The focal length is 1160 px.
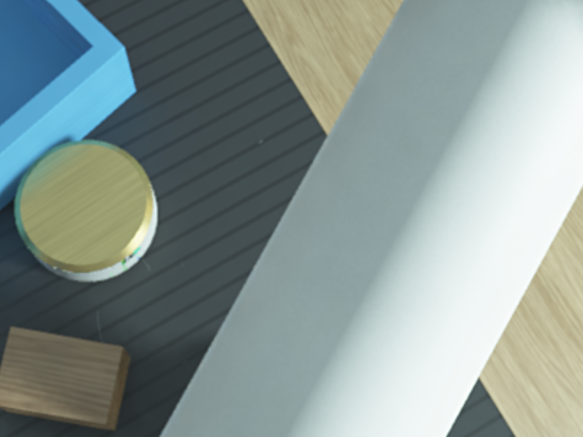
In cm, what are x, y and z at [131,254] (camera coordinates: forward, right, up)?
(71.8, -9.9, -2.2)

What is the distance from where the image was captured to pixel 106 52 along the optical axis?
0.701 m

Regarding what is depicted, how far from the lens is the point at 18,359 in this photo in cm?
68.1

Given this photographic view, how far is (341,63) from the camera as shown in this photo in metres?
1.755

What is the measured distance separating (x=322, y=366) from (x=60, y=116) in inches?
20.21

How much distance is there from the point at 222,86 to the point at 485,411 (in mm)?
272

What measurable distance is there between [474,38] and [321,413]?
0.260 ft

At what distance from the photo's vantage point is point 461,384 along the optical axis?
0.237 metres

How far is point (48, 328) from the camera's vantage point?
0.733 metres

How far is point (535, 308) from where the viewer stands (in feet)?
5.482

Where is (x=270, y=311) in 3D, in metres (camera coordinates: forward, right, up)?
(0.234, -0.004, -0.019)

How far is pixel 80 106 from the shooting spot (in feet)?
2.368

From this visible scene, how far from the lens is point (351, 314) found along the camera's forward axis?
0.226m

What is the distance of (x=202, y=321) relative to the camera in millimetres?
738

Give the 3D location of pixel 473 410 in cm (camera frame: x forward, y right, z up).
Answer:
(73.0, 11.4, -12.0)
